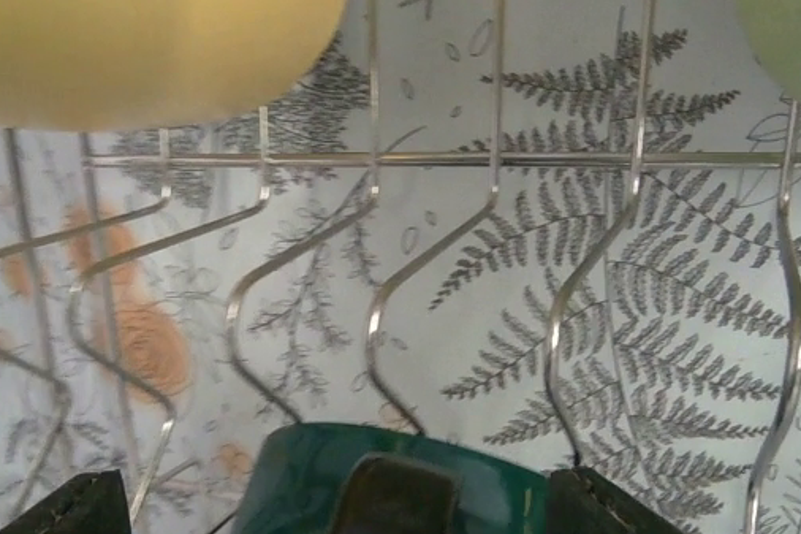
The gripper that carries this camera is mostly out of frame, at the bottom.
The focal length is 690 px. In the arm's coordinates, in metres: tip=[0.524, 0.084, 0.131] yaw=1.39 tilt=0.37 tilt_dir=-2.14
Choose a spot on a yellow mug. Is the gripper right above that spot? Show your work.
Yellow mug: pixel (30, 5)
Where the gripper would land: (334, 507)
Gap right in the image ~ -0.037 m
Gap up in the image ~ 0.067 m
Image right, in the arm's axes = (cos(yaw), sin(yaw)) = (cos(1.39), sin(1.39)) = (0.180, 0.984)
Image up, in the arm's axes = (-sin(yaw), cos(yaw)) = (-0.984, 0.180)
Move = gap right * image right + gap up * image up = -0.037 * (0.180, 0.984) + 0.067 * (-0.984, 0.180) = (-0.073, -0.024) m
Target = tip + move = (0.524, 0.084) + (-0.073, -0.024) = (0.451, 0.060) m
Distance to move = sqrt((-0.073)**2 + (-0.024)**2) = 0.077 m
Lined up (within 0.02 m)? 0.077 >= 0.02, so no
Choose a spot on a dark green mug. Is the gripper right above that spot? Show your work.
Dark green mug: pixel (390, 528)
Where the gripper would land: (334, 507)
Gap right in the image ~ 0.008 m
Gap up in the image ~ -0.003 m
Image right, in the arm's axes = (cos(yaw), sin(yaw)) = (cos(1.39), sin(1.39)) = (0.180, 0.984)
Image up, in the arm's axes = (-sin(yaw), cos(yaw)) = (-0.984, 0.180)
Move = gap right * image right + gap up * image up = 0.008 * (0.180, 0.984) + (-0.003) * (-0.984, 0.180) = (0.004, 0.007) m
Target = tip + move = (0.524, 0.084) + (0.004, 0.007) = (0.528, 0.091) m
Distance to move = sqrt(0.004**2 + 0.007**2) = 0.008 m
Lined up (within 0.02 m)? 0.008 < 0.02, so yes
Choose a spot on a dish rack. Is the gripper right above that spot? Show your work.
Dish rack: pixel (632, 160)
Where the gripper would land: (334, 507)
Gap right in the image ~ 0.041 m
Gap up in the image ~ 0.032 m
Image right, in the arm's axes = (cos(yaw), sin(yaw)) = (cos(1.39), sin(1.39)) = (0.180, 0.984)
Image up, in the arm's axes = (-sin(yaw), cos(yaw)) = (-0.984, 0.180)
Move = gap right * image right + gap up * image up = 0.041 * (0.180, 0.984) + 0.032 * (-0.984, 0.180) = (-0.024, 0.046) m
Target = tip + move = (0.524, 0.084) + (-0.024, 0.046) = (0.500, 0.130) m
Distance to move = sqrt((-0.024)**2 + 0.046**2) = 0.052 m
Lined up (within 0.02 m)? 0.052 >= 0.02, so no
